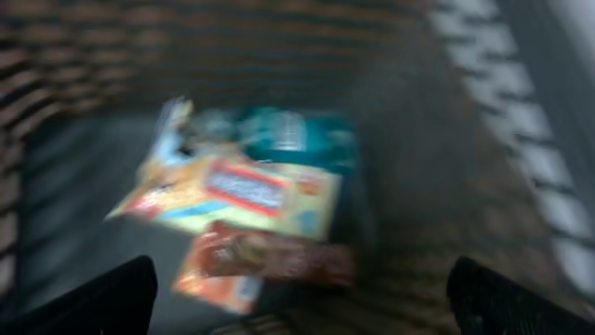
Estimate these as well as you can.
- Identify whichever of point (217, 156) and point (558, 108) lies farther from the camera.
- Point (217, 156)
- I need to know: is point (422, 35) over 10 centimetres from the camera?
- Yes
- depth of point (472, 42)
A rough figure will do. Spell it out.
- Twenty-six centimetres
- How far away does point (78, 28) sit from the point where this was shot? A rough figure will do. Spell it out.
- Twenty-two centimetres
